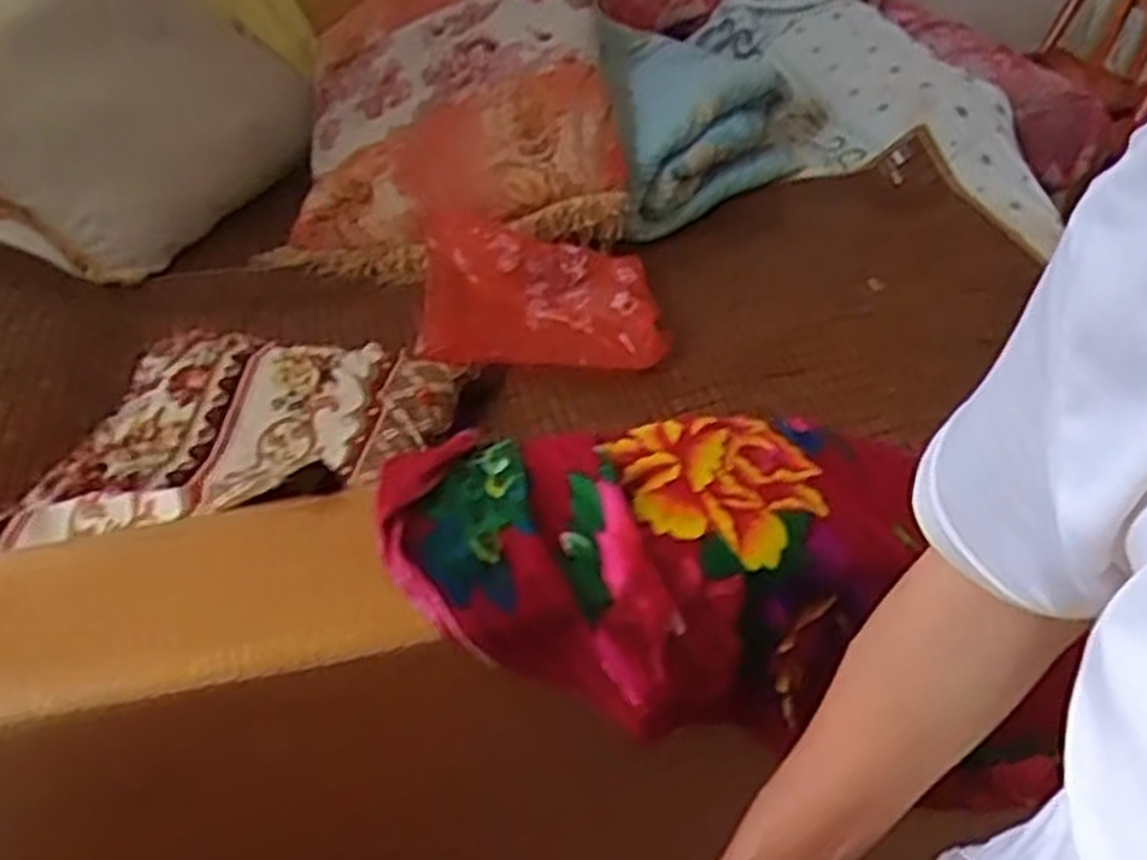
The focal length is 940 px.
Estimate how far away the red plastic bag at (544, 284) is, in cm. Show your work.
Endpoints: (421, 322), (669, 339)
Real size: about 34.8 cm
Size in pixels = sqrt((669 - 421)^2 + (339 - 322)^2) = 249 px
Distance = focal length * real size / size in pixels = 940 * 34.8 / 249 = 131.4 cm
